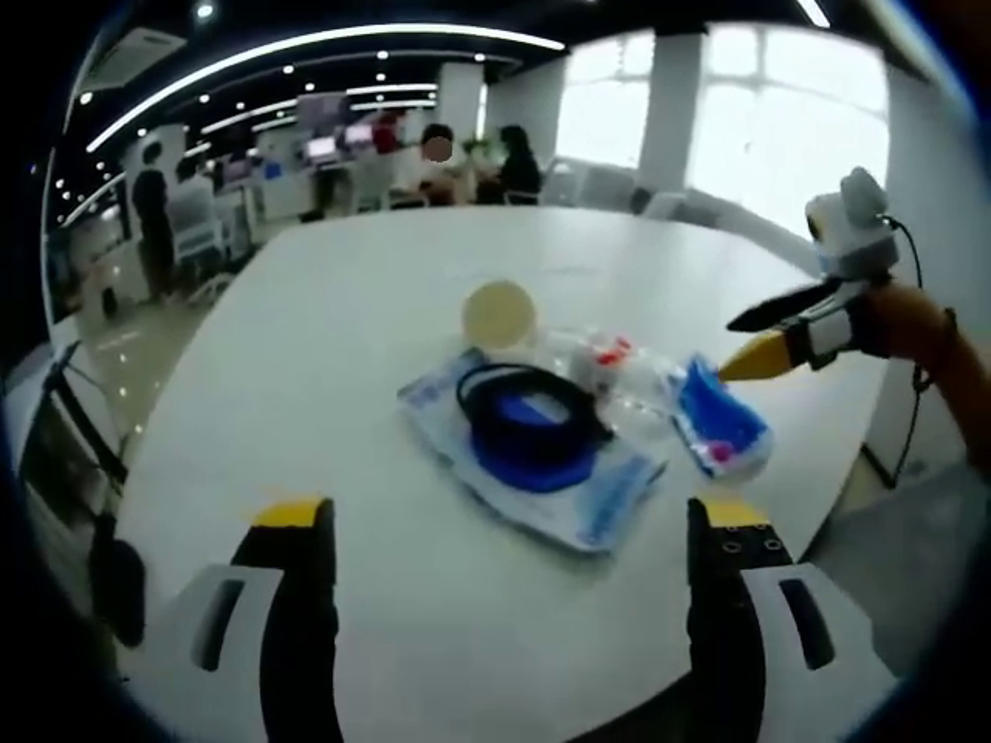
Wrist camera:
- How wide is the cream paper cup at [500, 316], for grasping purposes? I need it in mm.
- That'd be about 73 mm.
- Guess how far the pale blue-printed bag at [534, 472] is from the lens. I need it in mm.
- That's 229 mm.
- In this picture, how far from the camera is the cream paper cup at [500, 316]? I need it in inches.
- Maybe 12.3 in.
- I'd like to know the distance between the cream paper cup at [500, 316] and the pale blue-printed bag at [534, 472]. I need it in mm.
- I get 152 mm.
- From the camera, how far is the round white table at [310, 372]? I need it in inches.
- It's about 12.2 in away.
